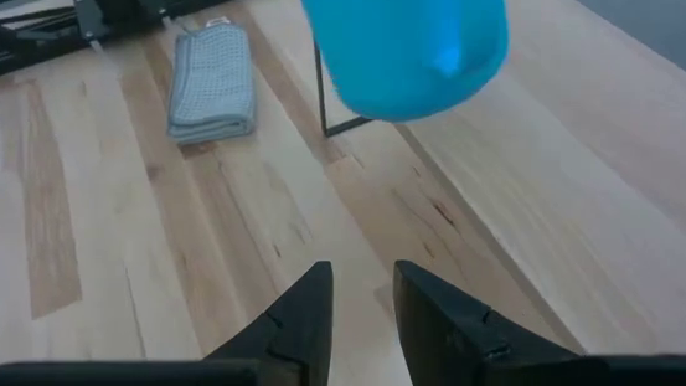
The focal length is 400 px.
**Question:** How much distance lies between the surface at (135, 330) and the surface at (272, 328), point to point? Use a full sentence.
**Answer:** The actual distance between the surface at (135, 330) and the surface at (272, 328) is close to 33.7 centimeters.

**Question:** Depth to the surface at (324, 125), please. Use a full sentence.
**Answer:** The surface at (324, 125) is at a depth of 46.8 centimeters.

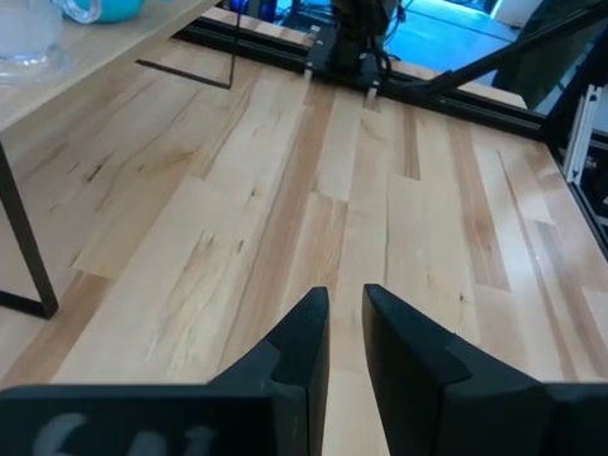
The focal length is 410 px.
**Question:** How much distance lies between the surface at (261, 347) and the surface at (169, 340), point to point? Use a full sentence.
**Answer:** The actual distance between the surface at (261, 347) and the surface at (169, 340) is close to 25.0 centimeters.

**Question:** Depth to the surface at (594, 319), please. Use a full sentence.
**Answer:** The surface at (594, 319) is at a depth of 40.8 centimeters.

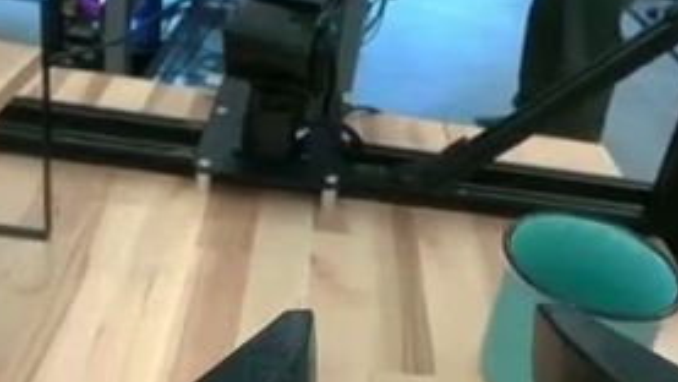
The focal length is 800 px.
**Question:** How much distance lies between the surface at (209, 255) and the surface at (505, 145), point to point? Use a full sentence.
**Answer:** The actual distance between the surface at (209, 255) and the surface at (505, 145) is close to 26.7 centimeters.

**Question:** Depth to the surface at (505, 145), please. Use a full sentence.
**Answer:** The surface at (505, 145) is at a depth of 67.6 centimeters.

